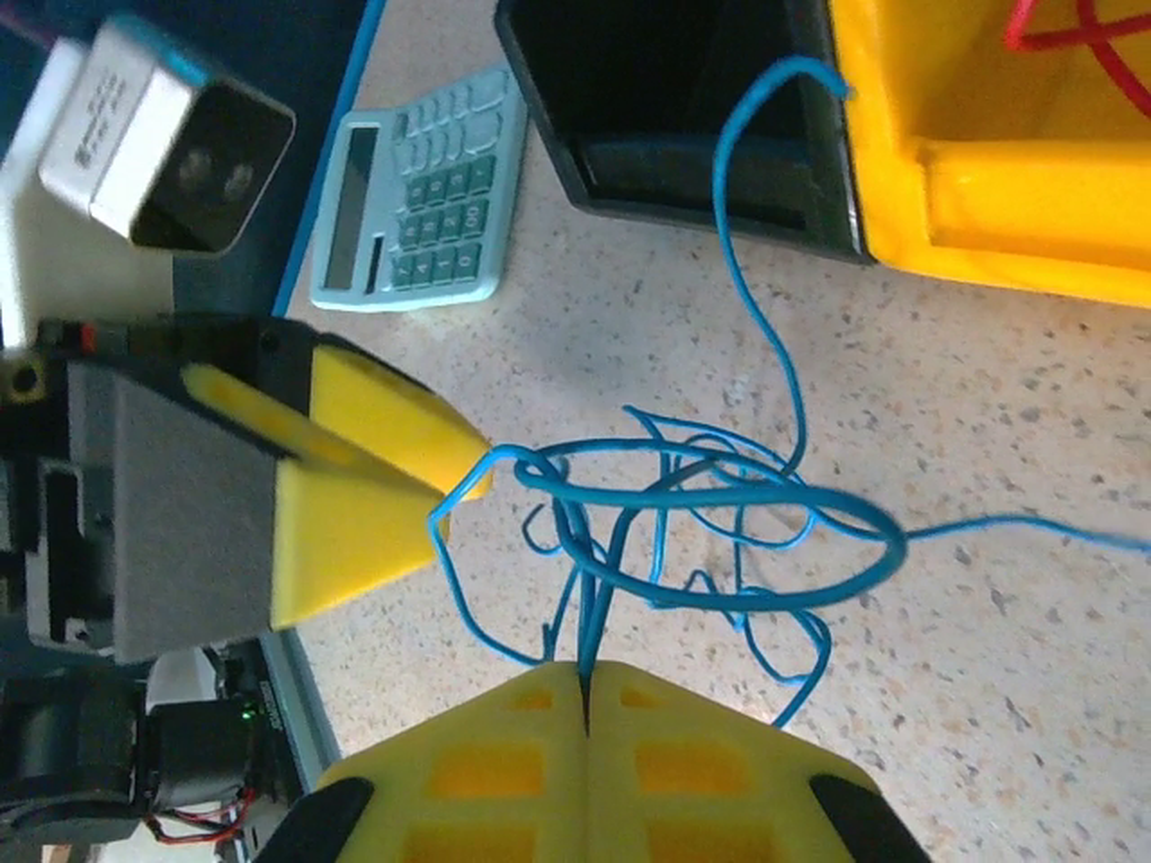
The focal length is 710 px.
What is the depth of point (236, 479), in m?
0.13
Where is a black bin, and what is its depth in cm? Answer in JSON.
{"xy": [633, 85], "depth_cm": 23.3}
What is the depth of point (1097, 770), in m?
0.14
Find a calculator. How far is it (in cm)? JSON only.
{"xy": [418, 198], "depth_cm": 36.3}
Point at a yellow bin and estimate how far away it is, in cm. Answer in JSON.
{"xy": [1004, 160], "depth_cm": 12.3}
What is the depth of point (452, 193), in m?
0.34
